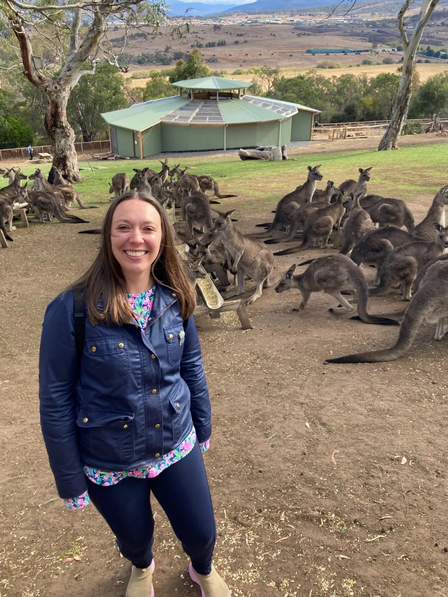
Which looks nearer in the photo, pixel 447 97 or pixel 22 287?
pixel 22 287

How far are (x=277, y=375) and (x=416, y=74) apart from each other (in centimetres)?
5472

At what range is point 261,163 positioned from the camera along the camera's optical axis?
24.3 meters

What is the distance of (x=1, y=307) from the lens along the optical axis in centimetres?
793

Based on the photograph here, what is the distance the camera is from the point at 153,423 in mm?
2234

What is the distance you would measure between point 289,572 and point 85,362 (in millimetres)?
1904

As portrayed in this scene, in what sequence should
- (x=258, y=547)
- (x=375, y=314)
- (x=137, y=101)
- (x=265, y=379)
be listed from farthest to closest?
(x=137, y=101), (x=375, y=314), (x=265, y=379), (x=258, y=547)

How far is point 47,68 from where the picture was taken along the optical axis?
23.4 m

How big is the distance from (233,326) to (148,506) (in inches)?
183

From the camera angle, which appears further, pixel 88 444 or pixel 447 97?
pixel 447 97

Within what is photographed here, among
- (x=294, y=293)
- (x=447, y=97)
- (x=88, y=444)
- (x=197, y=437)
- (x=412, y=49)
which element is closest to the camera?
(x=88, y=444)

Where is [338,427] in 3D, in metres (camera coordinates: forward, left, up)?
(4.33, -1.03, -1.16)

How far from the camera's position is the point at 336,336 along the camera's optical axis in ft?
20.4

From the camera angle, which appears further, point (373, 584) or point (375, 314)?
point (375, 314)

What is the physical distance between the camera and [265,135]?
111 feet

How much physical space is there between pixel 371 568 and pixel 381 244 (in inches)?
223

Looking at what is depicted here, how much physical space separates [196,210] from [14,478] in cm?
770

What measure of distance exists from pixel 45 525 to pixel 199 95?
36.0 m

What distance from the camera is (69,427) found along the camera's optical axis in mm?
2164

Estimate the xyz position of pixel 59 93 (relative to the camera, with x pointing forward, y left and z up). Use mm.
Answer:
(18302, 6288, 7870)

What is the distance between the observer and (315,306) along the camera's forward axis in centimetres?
746

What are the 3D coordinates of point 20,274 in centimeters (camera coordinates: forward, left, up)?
(956, 406, 48)

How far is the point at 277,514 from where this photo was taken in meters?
3.40
